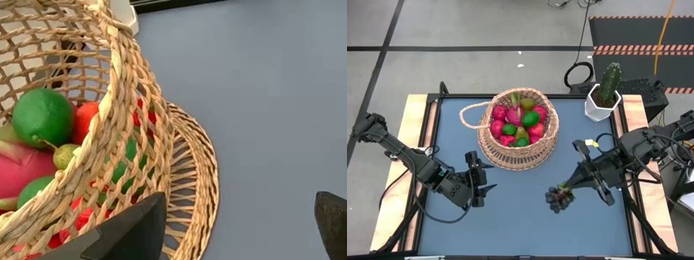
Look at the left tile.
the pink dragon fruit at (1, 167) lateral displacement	24.4 centimeters left
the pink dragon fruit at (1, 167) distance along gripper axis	18.2 centimeters
